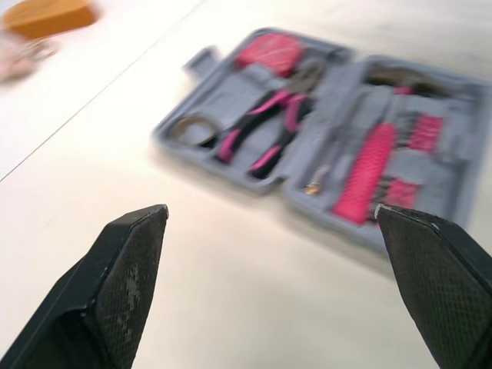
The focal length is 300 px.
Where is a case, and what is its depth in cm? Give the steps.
Position in the image: (323, 138)
Endpoints: (177, 105), (476, 180)
Span in the image = sqrt((476 - 177)^2 + (180 - 105)^2) = 308 px
Physical span: about 24.5 cm
Depth = focal length * physical span / span in the image = 300 * 24.5 / 308 = 23.9 cm
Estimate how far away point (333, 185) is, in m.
0.229
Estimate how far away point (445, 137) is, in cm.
23.7
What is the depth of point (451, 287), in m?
0.066
